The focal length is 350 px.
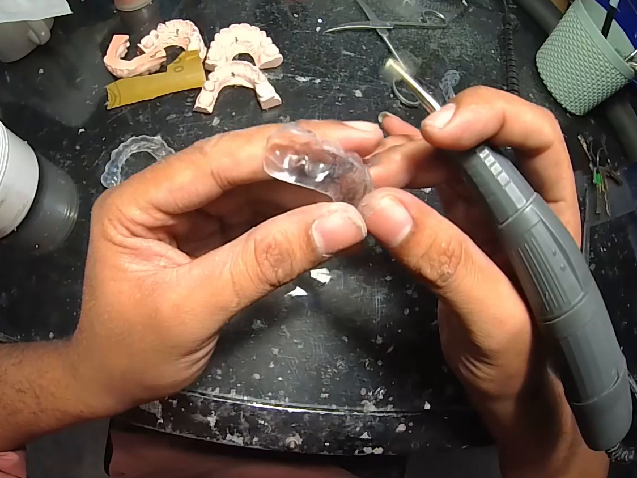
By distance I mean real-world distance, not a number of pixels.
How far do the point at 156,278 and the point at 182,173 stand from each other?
0.119 ft

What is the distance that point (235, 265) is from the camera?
10.2cm

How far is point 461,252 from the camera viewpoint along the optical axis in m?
0.103

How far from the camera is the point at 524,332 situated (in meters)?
0.106

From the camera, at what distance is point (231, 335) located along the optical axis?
0.212 m

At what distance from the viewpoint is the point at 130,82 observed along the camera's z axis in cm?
22.8

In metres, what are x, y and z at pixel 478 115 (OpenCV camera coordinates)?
(0.048, -0.034, 0.088)

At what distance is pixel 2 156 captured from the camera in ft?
0.515

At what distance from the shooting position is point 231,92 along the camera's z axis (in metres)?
0.248

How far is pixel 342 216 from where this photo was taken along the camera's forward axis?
0.102 meters

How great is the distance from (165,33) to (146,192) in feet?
0.732

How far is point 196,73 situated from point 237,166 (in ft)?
0.627

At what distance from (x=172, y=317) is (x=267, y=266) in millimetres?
34

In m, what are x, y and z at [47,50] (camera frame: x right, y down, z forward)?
(-0.268, -0.202, 0.240)

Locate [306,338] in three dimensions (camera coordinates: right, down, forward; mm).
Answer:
(-6, 64, 219)

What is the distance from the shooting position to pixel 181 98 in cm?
23.8

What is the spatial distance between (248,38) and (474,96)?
221 millimetres
